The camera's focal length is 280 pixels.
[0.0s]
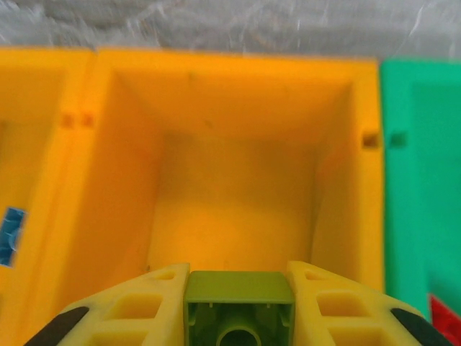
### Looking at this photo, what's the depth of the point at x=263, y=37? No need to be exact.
It's about 21 centimeters away.

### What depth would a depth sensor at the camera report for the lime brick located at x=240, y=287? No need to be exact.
Roughly 8 centimeters from the viewpoint.

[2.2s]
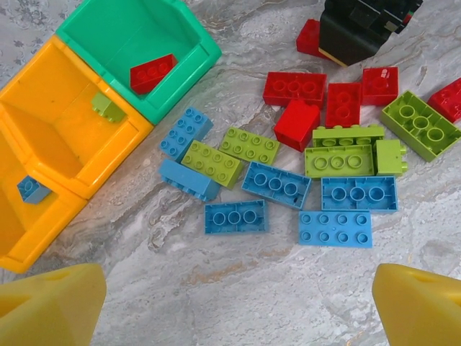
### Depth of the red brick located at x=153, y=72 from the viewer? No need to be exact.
Somewhere near 37 centimeters.

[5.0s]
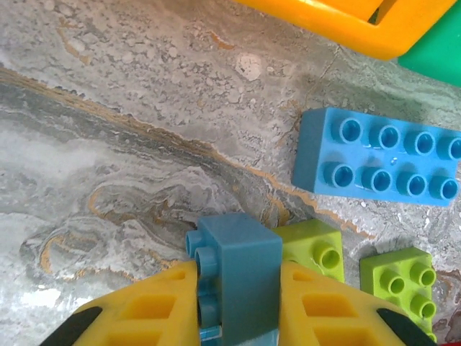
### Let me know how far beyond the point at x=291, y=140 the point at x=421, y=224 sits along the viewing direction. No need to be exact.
Approximately 2 centimeters.

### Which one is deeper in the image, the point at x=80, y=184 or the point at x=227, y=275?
Farther: the point at x=80, y=184

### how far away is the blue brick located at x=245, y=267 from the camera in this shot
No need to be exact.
I'd estimate 8 centimeters.

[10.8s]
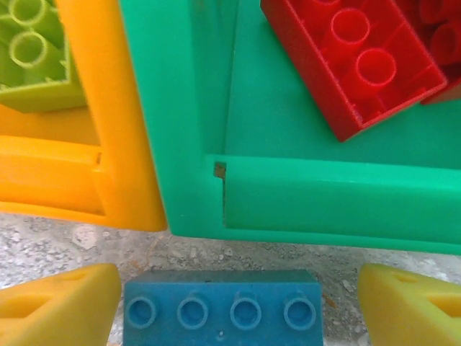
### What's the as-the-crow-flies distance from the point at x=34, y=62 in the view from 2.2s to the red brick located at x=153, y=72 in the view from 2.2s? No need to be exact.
The distance is about 15 centimeters.

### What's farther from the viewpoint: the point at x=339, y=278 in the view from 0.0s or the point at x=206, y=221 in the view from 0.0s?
My answer is the point at x=206, y=221 in the view from 0.0s.

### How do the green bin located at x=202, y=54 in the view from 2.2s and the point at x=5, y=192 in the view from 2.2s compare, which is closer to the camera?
The green bin located at x=202, y=54 in the view from 2.2s is closer to the camera.

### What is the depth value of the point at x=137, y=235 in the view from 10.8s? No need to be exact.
About 11 centimeters.

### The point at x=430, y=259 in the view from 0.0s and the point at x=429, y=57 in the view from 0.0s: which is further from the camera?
The point at x=429, y=57 in the view from 0.0s, it's more distant.

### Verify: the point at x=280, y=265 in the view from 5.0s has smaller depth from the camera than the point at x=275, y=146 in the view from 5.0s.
Yep.

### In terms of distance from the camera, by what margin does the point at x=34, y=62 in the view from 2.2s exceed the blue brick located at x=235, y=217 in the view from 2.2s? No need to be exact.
7 centimeters, approximately.

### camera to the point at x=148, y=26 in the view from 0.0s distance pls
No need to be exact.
Approximately 22 centimeters.

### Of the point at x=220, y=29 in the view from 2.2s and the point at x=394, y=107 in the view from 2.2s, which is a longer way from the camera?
The point at x=220, y=29 in the view from 2.2s is further away.

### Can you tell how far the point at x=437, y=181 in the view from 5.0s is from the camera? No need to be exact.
About 11 centimeters.

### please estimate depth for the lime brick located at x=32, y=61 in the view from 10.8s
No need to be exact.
Estimated at 10 centimeters.

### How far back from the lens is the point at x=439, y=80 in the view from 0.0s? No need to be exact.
The depth is 11 centimeters.

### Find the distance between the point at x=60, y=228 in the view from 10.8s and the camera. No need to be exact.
Looks like 11 centimeters.

